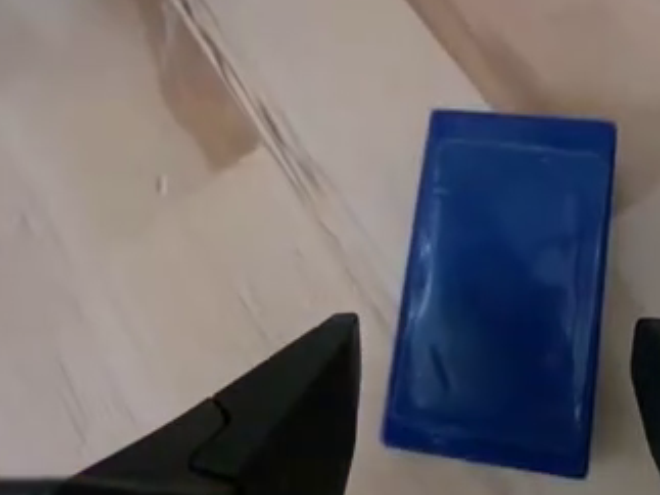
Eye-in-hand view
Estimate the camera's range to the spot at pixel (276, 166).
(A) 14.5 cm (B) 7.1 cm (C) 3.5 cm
(A) 14.5 cm
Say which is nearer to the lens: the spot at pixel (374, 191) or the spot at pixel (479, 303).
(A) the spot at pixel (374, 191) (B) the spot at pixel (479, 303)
(B) the spot at pixel (479, 303)
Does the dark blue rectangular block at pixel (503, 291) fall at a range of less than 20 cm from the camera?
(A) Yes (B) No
(A) Yes
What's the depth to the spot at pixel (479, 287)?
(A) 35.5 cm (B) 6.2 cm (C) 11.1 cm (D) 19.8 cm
(C) 11.1 cm
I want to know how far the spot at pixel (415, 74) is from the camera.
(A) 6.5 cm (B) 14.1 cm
(B) 14.1 cm
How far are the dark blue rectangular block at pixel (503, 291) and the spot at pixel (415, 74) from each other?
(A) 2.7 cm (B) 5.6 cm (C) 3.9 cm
(B) 5.6 cm
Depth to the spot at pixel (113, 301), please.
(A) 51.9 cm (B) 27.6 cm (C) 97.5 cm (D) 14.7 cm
(D) 14.7 cm
